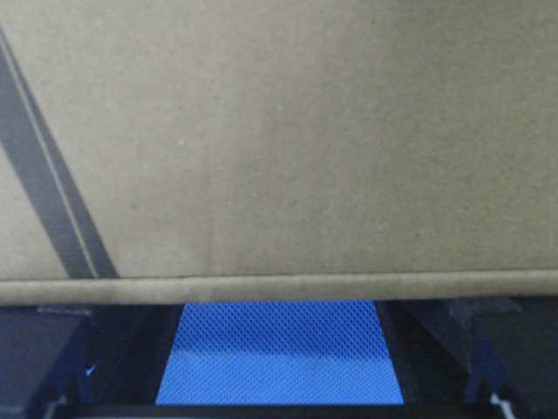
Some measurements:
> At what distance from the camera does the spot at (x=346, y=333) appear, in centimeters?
about 18.5 cm
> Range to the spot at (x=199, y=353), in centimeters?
about 18.5 cm
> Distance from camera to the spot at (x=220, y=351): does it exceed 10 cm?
yes
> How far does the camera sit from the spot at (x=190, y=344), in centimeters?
about 18.4 cm
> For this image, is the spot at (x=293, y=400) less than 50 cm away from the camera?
yes
